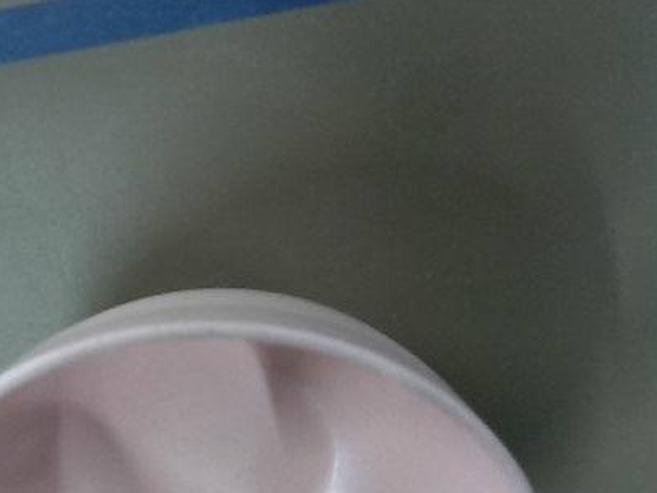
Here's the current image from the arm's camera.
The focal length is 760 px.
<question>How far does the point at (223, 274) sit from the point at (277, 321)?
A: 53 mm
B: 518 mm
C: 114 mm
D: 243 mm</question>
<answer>A</answer>
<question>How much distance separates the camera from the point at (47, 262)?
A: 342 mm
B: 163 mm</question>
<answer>B</answer>
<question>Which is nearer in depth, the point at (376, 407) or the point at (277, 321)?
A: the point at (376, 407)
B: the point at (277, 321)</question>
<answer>B</answer>
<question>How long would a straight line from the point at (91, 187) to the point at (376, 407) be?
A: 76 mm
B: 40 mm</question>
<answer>A</answer>
